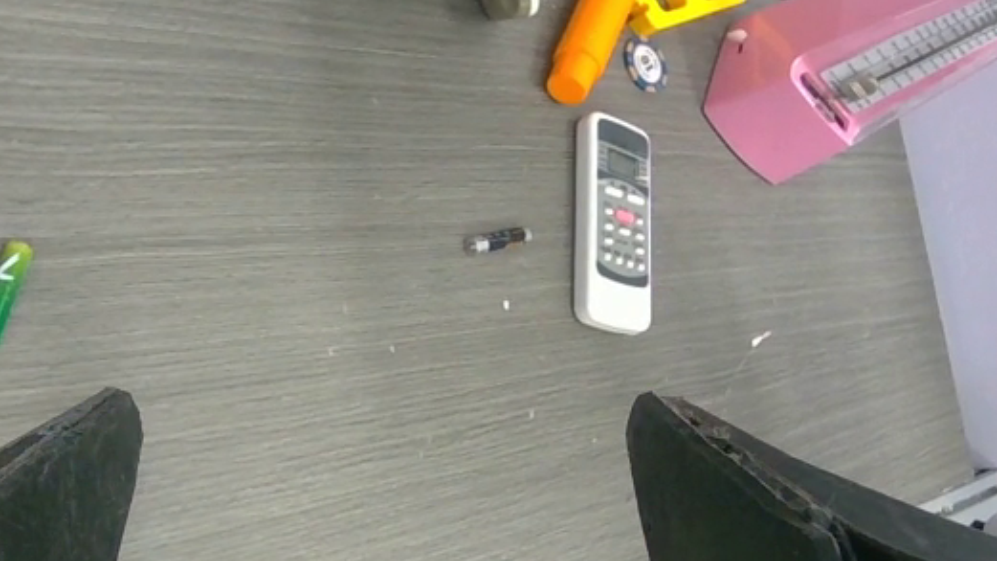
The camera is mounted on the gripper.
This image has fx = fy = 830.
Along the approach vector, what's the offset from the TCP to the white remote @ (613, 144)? 12.7 in.
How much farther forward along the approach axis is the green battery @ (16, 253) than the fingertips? 5.5 in.
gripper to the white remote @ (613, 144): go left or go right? Right.
